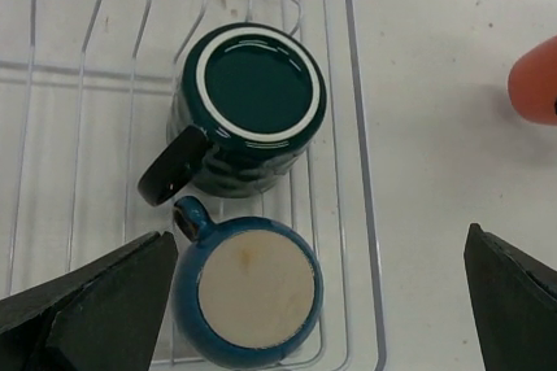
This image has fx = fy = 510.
(1) In the camera image, does the navy mug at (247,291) fail to be on the gripper's right?
Solution: yes
(2) A stop to keep the navy mug from being shoved away by the gripper should go on which side of the navy mug, left or right, in the camera's view?
Solution: left
